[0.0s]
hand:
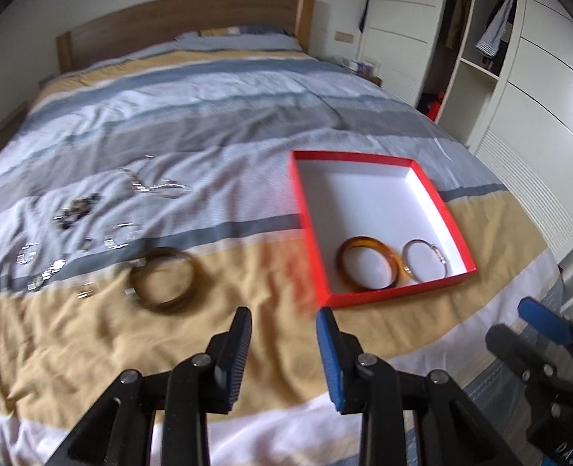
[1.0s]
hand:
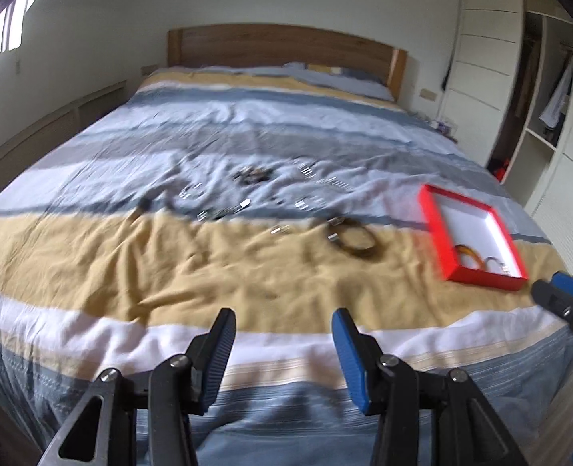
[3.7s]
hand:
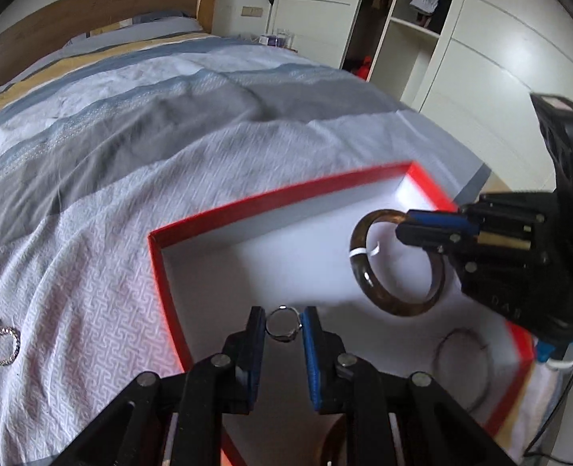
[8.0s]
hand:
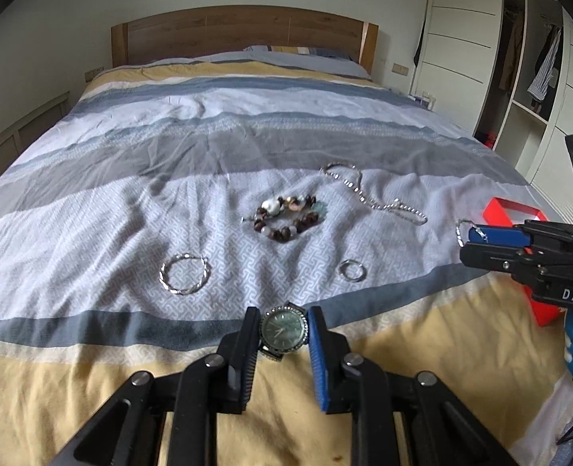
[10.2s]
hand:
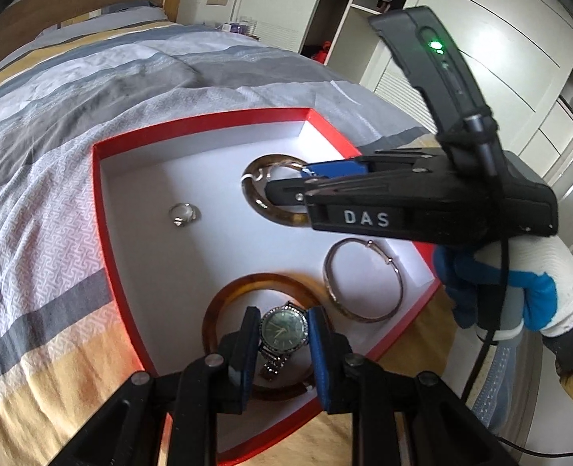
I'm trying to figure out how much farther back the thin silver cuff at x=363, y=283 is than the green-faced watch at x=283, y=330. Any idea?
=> 6.3cm
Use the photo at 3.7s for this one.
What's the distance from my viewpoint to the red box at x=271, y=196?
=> 13.7cm
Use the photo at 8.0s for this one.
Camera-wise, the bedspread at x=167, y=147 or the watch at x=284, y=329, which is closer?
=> the watch
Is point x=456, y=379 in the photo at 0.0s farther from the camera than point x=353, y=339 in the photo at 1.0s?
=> yes
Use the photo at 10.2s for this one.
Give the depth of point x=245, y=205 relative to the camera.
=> 18.2cm
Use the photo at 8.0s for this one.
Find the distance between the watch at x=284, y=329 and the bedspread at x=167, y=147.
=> 33.7cm
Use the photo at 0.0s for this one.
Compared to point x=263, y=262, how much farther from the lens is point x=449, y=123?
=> 100.8cm
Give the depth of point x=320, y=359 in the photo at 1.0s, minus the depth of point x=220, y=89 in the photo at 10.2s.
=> -9.3cm
